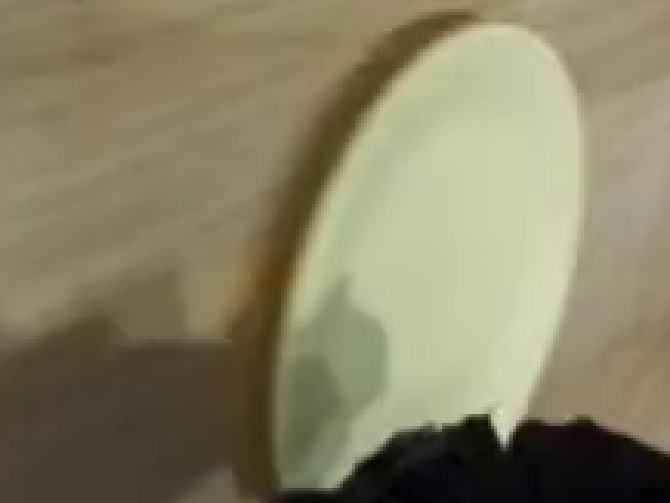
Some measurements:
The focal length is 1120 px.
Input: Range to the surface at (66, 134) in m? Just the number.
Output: 0.148
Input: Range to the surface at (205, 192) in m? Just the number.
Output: 0.174
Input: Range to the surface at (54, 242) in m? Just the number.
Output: 0.150
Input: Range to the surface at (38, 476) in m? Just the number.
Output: 0.158
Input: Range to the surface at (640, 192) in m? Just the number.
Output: 0.334
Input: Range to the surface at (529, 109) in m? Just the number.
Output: 0.242
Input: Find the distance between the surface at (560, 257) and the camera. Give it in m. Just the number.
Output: 0.277
